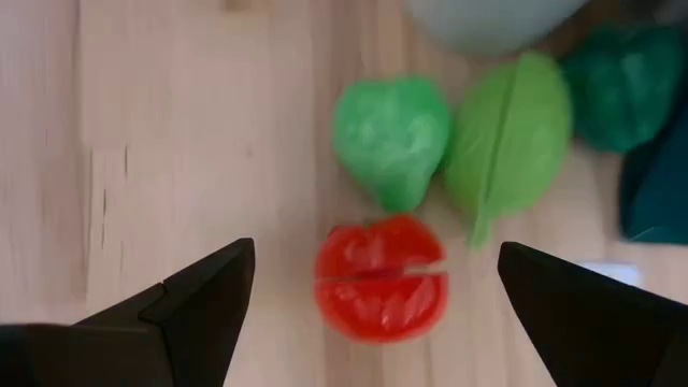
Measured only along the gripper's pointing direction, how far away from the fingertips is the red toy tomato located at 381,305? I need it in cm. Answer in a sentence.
Only counting the approach direction, the red toy tomato located at 381,305 is forward of the fingertip plane by 0.7 cm.
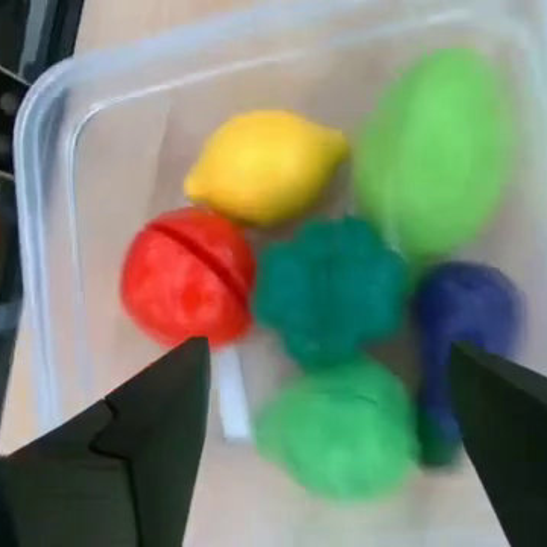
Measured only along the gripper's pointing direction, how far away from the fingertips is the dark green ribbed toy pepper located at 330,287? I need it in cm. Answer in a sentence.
Only counting the approach direction, the dark green ribbed toy pepper located at 330,287 is forward of the fingertip plane by 4.1 cm.
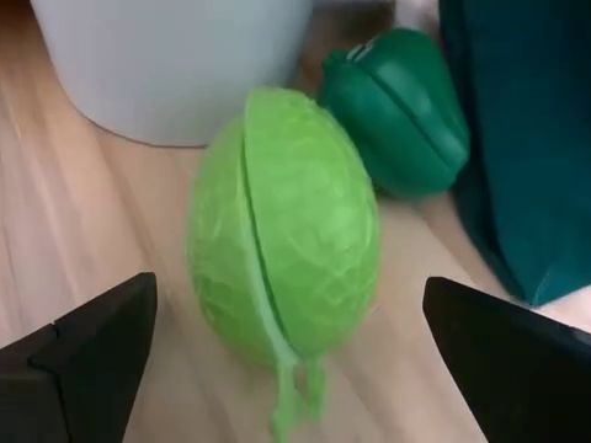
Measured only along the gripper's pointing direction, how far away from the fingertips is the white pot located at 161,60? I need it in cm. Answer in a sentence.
Only counting the approach direction, the white pot located at 161,60 is forward of the fingertip plane by 2.7 cm.
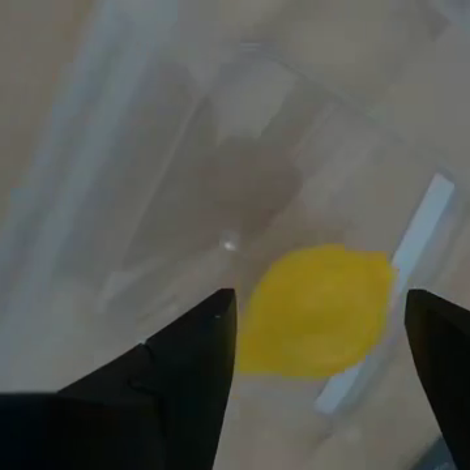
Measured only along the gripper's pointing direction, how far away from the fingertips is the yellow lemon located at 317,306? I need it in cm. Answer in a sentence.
Only counting the approach direction, the yellow lemon located at 317,306 is forward of the fingertip plane by 3.4 cm.
